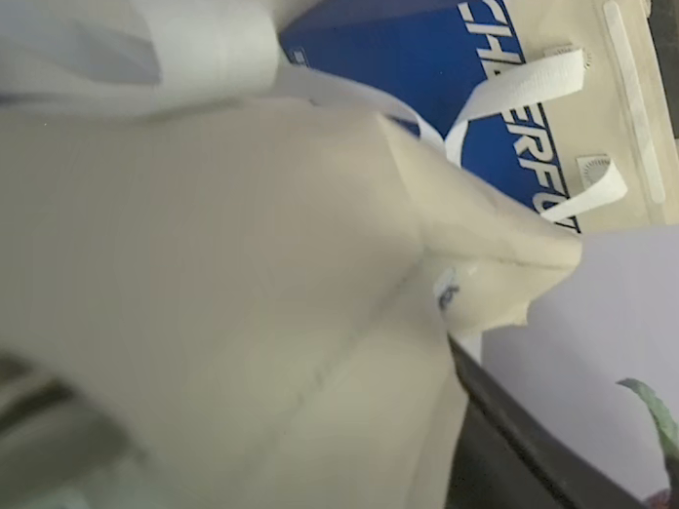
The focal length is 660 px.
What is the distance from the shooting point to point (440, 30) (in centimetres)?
41.4

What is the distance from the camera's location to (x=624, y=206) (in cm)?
44.1

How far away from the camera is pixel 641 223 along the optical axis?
1.457 ft

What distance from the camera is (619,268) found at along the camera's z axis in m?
0.755

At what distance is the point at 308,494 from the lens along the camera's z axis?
8.0 cm

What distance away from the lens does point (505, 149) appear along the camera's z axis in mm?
459

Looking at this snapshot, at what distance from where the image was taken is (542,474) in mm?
117

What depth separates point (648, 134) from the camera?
39.8cm

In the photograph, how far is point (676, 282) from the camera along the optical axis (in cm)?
71.2
